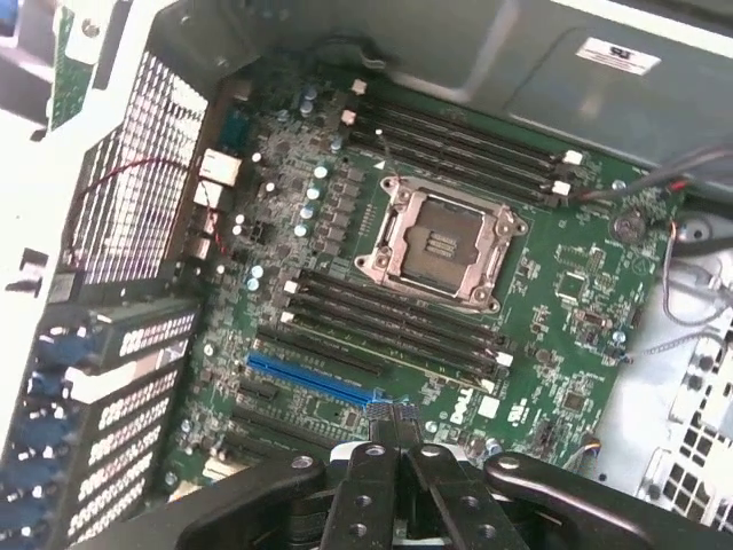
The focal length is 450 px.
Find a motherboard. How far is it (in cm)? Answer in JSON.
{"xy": [401, 251], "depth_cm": 30.8}
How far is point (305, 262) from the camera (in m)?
0.32
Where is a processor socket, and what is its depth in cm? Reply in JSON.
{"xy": [441, 245], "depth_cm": 31.1}
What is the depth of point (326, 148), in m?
0.31
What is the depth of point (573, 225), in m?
0.31
